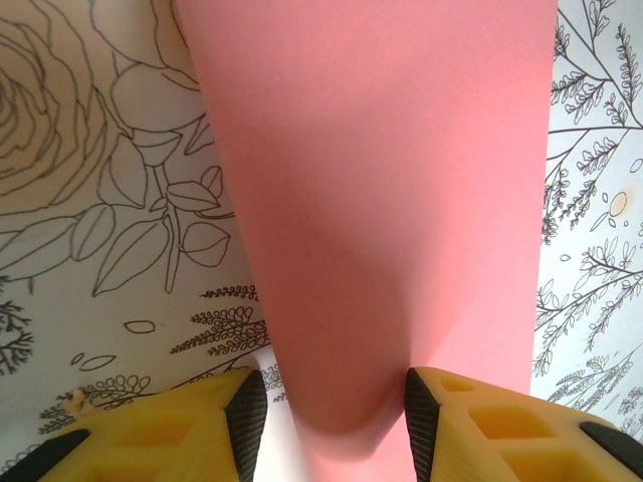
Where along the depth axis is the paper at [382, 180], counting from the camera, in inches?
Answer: around 3.2 in
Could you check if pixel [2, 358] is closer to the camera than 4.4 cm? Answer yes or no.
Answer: no
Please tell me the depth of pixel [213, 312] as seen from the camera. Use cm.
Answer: around 8.2 cm
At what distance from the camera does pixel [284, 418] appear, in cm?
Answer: around 10.0 cm
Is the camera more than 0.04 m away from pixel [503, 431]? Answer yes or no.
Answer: yes
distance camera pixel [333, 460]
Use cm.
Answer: around 10.4 cm
